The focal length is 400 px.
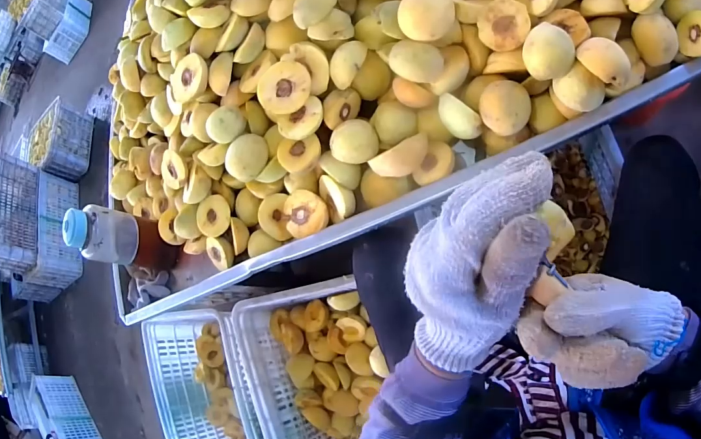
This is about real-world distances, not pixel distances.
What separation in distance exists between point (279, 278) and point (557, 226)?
2.728 ft

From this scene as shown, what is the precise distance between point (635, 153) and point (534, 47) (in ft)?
0.642

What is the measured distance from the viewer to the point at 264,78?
0.510 meters

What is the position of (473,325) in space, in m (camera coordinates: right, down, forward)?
(0.070, 0.065, 0.228)

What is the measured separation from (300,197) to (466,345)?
379 millimetres

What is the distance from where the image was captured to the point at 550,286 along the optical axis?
0.223 m

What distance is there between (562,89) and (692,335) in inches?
12.09

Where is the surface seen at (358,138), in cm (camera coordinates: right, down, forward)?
(1.0, -10.6, 52.0)

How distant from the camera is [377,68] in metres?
0.535

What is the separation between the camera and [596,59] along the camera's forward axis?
13.69 inches

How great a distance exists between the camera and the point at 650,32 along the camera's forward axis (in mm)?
336

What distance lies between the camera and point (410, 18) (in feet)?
1.422

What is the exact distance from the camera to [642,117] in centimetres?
72.0

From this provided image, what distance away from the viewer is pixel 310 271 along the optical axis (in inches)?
43.74

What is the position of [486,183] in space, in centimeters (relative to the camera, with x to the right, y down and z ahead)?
(7.8, -2.0, 22.3)

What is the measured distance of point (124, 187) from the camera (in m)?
0.805
